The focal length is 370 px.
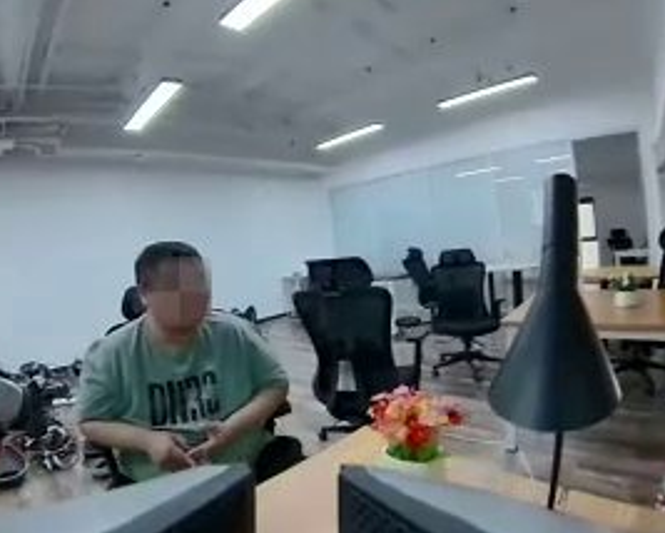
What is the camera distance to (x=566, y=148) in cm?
447.0

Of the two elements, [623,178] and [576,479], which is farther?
[623,178]

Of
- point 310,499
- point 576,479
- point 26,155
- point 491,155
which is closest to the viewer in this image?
point 310,499

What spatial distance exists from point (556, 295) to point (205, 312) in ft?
3.118

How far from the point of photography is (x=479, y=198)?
16.928 ft

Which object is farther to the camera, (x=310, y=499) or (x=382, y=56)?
(x=382, y=56)

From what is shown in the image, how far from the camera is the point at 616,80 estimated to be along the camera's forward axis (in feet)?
12.443

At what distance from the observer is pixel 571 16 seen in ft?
11.797

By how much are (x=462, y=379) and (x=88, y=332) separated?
4.393m

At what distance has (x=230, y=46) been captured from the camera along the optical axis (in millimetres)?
3843

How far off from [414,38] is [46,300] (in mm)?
5555

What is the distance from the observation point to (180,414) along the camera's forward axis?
98.5cm

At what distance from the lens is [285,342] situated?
484.3cm

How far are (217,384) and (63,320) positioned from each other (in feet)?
13.963

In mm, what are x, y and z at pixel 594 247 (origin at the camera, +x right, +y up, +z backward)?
(3415, 273, -4458)

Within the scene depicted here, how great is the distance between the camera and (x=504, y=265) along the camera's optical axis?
4857mm

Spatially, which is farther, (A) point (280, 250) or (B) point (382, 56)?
(A) point (280, 250)

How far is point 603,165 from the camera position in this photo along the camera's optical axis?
426.0 cm

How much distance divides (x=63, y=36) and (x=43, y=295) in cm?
300.9

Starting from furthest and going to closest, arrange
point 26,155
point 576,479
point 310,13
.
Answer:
point 26,155 → point 310,13 → point 576,479

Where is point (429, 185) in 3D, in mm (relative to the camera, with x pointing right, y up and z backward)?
(1454, 1210, -5535)

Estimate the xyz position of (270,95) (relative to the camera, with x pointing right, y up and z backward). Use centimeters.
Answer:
(-89.1, 255.6, -530.9)

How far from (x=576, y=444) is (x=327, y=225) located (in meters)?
5.354
